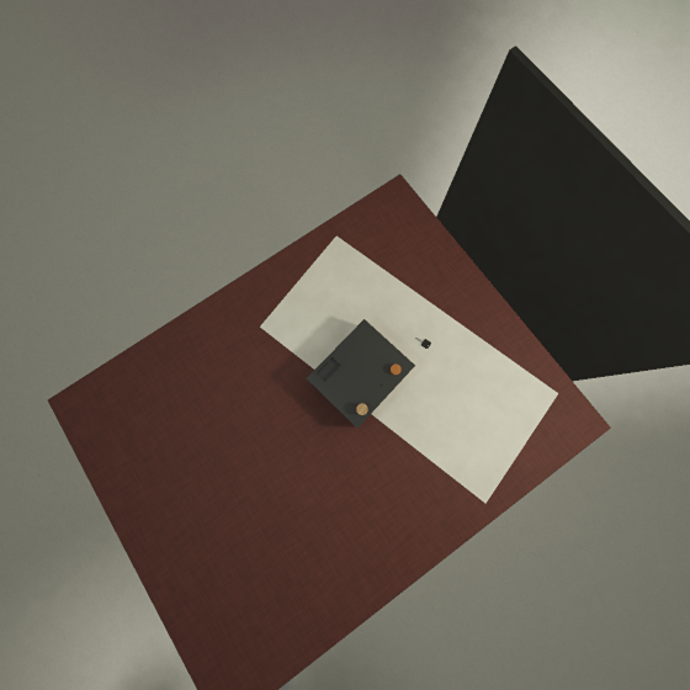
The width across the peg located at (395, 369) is 0.02 m.
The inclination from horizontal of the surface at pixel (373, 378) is 0°.
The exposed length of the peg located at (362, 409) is 0.02 m.
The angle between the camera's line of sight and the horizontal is 79°.
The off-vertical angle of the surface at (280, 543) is 90°.
